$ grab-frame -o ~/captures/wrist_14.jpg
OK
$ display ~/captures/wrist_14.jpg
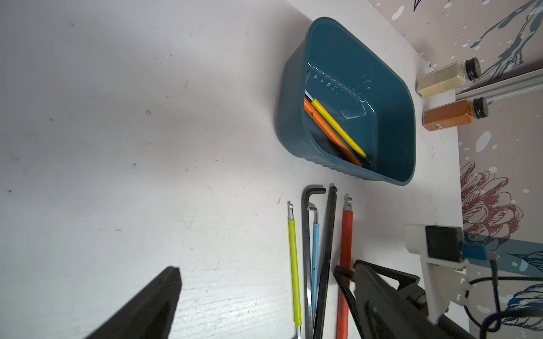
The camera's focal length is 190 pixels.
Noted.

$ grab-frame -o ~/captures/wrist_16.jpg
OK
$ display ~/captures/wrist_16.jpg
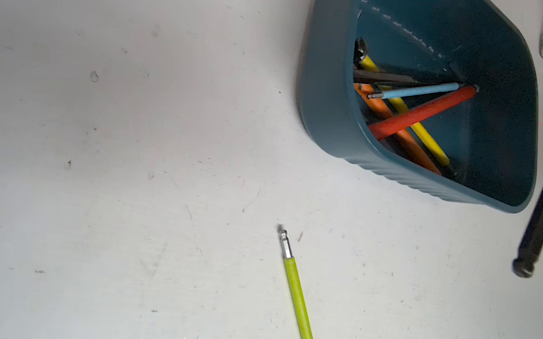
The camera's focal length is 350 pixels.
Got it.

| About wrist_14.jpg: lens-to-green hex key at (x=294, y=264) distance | 25cm. |
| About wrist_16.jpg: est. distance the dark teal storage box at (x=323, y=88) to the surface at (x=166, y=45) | 10cm. |
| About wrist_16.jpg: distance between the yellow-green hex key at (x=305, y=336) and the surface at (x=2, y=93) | 23cm. |
